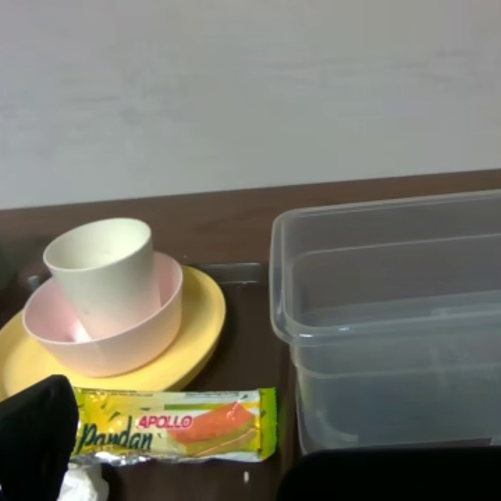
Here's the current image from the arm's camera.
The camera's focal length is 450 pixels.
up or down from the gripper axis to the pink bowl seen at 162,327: down
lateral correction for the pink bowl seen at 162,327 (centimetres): 9.3 to the left
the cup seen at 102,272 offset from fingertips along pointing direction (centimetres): 19.0
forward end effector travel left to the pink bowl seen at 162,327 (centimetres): 20.0
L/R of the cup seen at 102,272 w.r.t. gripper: left
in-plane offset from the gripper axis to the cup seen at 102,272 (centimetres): 12.4 to the left and 6.5 down
